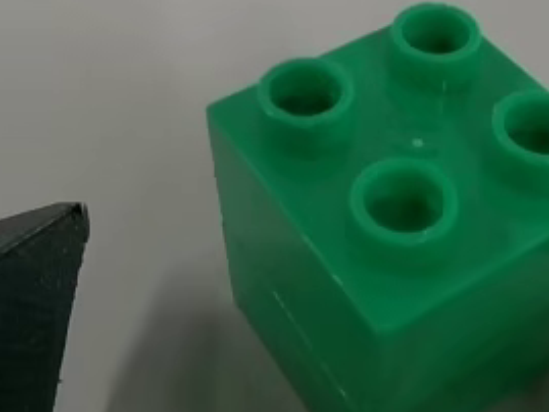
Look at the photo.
> If I'm looking through this camera, how far away is the green cube located at x=419, y=233? (Unit: centimetres) Leave out the unit.
7.5
> Estimate the distance between the camera and pixel x=254, y=298. (Unit: centimetres) Leave out the unit.
10.7
> Tell me how far it is between pixel x=378, y=164 and pixel x=339, y=219. (Unit: centimetres) Leave out the unit.
0.7
> Work out how far pixel x=172, y=19 is from the camera's viewpoint. (Unit: centimetres) Leave out the unit.
15.9
> How far is pixel x=378, y=164 from me, looking through this camera? (Unit: centimetres) Leave out the unit.
8.0
